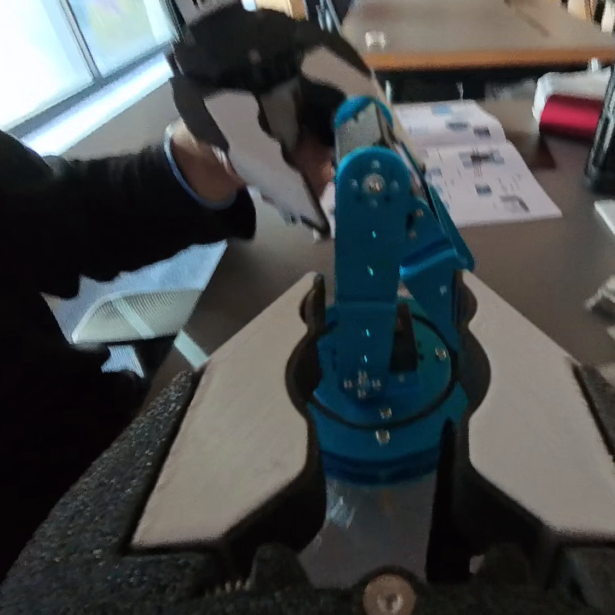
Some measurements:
range to point <371, 214> (millimetres) ... 157
measured depth of point <399, 134> (millimetres) ... 215
point <139, 81> distance from lens (millimetres) ... 2961
